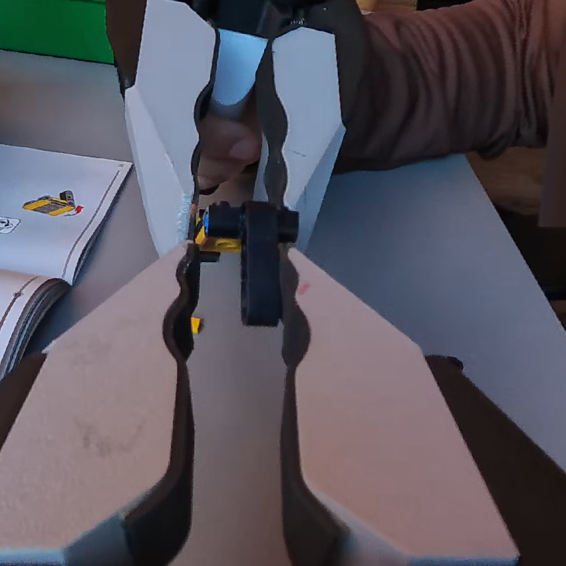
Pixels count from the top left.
For this image, determine the depth of pixel [201, 318]. (Unit: cm) Round it.
27 centimeters
What's nearer the camera in this picture, pixel [437, 24] or pixel [105, 287]?
pixel [105, 287]
Does pixel [342, 77] or pixel [6, 553] sit farther from the camera?
pixel [342, 77]
Pick the farther one: pixel [321, 443] or pixel [372, 114].
pixel [372, 114]
